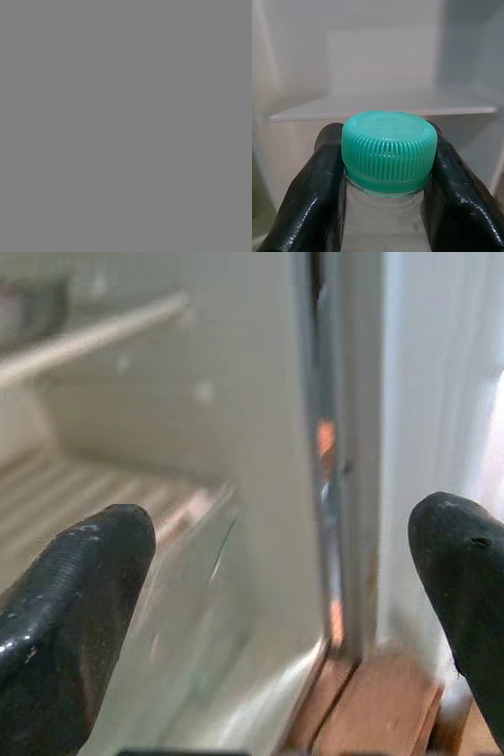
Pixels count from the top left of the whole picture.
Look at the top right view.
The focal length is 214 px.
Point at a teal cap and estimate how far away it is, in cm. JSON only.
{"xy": [388, 149], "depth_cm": 5.8}
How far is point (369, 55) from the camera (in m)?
0.293
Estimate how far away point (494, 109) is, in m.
0.270
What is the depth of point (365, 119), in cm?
7.3
